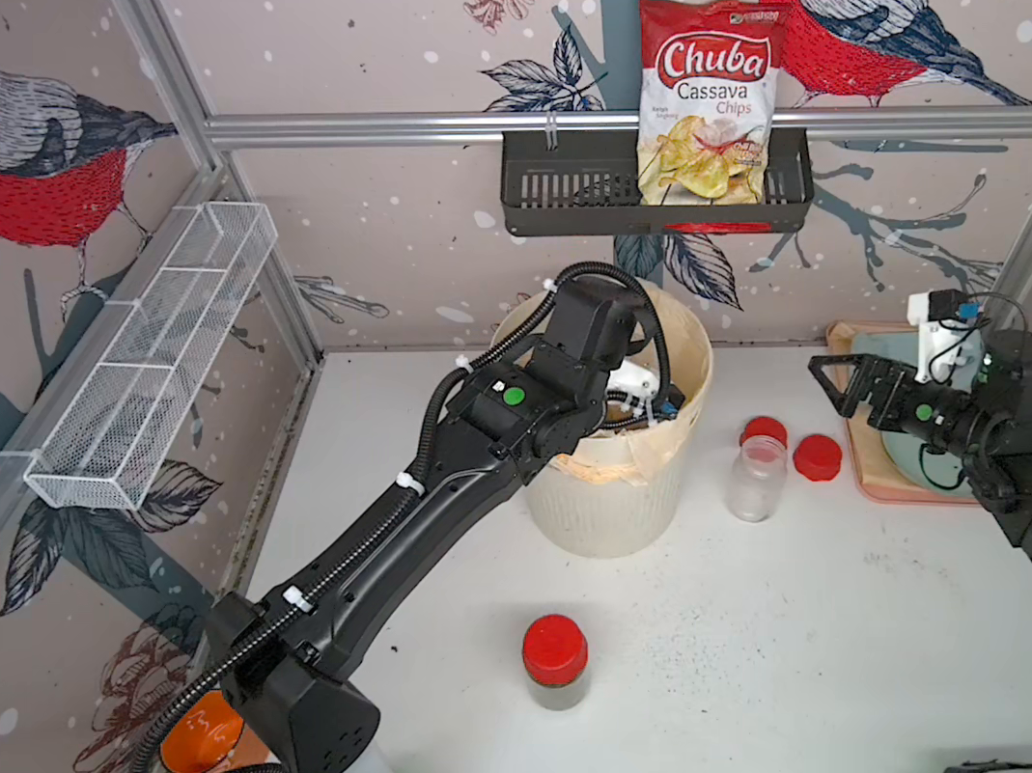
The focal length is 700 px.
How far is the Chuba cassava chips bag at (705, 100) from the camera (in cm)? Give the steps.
Edges: (637, 100), (773, 100)
Real span: about 17.1 cm
Span in the image = 773 - 637 = 136 px
Depth = focal length * real span / span in the image = 700 * 17.1 / 136 = 88.0 cm
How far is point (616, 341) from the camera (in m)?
0.56
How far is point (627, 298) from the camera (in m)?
0.57
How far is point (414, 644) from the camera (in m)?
0.90
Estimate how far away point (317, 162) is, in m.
1.03
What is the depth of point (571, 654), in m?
0.76
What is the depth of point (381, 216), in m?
1.09
